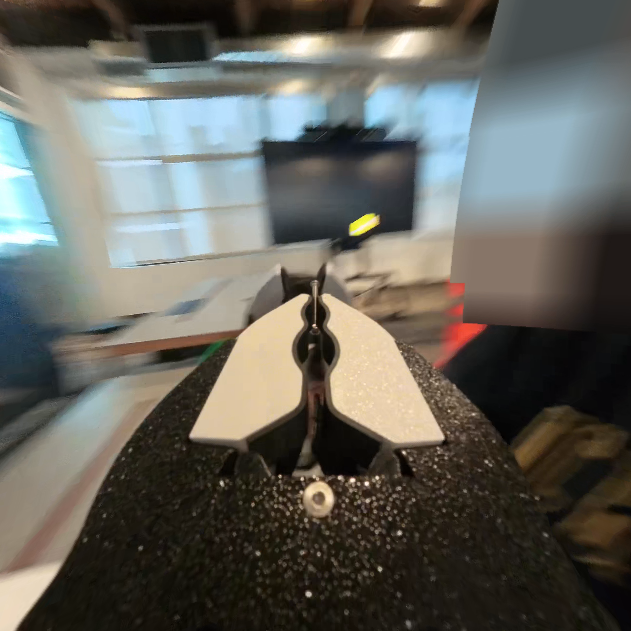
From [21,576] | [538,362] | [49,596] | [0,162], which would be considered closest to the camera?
[49,596]

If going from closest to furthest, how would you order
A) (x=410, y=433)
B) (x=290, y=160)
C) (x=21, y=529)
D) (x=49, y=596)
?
1. (x=49, y=596)
2. (x=410, y=433)
3. (x=21, y=529)
4. (x=290, y=160)

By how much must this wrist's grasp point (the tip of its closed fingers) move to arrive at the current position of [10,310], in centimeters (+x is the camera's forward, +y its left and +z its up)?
(82.9, 112.4, 0.9)

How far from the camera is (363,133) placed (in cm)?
252.0

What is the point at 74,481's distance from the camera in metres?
0.418

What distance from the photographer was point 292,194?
264.2cm

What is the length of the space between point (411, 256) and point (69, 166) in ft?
15.893

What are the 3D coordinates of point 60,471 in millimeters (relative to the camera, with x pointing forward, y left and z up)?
(439, 423, -259)

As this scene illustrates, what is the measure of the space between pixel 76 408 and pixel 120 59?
3622 mm

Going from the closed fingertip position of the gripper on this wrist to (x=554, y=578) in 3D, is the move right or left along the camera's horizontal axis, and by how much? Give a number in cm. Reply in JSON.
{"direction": "right", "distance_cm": 3.9}

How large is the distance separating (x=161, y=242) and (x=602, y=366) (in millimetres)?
4553

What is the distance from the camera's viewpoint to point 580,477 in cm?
18.6

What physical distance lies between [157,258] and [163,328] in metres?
3.683

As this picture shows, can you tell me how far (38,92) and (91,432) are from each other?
176.32 inches

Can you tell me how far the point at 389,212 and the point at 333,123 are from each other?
1.787 m

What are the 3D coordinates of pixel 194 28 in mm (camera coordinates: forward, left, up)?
(2532, 1158, 2749)

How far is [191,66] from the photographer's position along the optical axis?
8.754 feet

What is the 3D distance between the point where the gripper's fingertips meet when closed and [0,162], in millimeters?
4950

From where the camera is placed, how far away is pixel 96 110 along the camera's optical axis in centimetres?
330.7

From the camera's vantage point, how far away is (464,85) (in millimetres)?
3894

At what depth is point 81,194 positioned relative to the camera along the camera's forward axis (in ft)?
11.215

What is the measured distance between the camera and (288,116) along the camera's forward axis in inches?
144.92

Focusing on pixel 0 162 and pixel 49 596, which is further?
pixel 0 162

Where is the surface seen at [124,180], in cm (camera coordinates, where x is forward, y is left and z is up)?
(356.8, 257.1, 182.3)

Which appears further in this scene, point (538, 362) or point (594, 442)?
point (538, 362)

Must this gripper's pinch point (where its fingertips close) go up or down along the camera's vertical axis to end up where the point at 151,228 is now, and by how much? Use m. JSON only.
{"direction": "up", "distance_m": 1.239}

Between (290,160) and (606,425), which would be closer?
(606,425)
